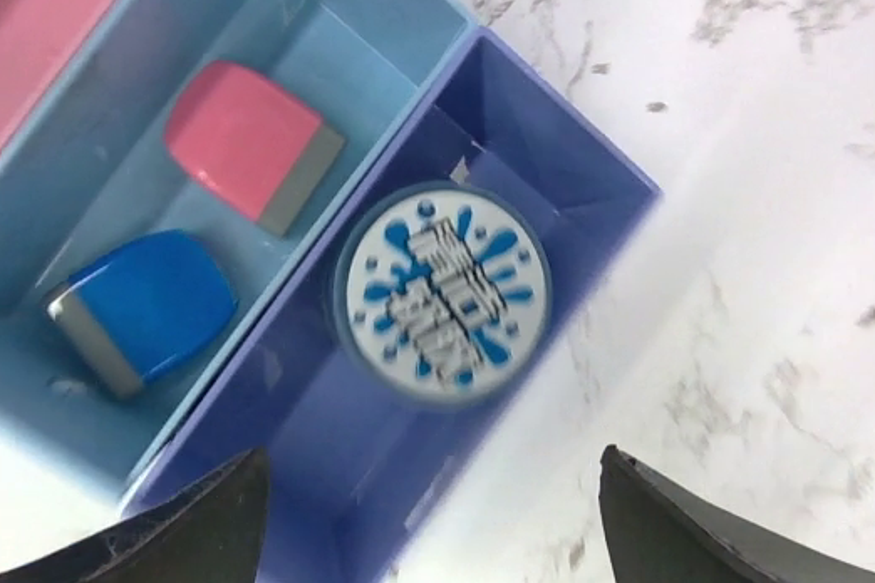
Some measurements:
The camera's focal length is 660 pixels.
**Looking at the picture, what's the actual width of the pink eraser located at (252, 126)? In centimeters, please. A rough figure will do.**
5cm wide.

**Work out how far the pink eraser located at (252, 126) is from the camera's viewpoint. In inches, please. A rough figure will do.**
Approximately 9in.

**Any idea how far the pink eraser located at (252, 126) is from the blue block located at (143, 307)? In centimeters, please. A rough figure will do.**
Estimated: 7cm.

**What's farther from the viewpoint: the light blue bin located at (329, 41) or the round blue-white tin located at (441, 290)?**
The light blue bin lies farther out.

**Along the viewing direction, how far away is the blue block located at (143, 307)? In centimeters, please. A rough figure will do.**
22cm or so.

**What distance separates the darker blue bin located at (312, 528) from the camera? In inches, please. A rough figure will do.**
Roughly 10in.

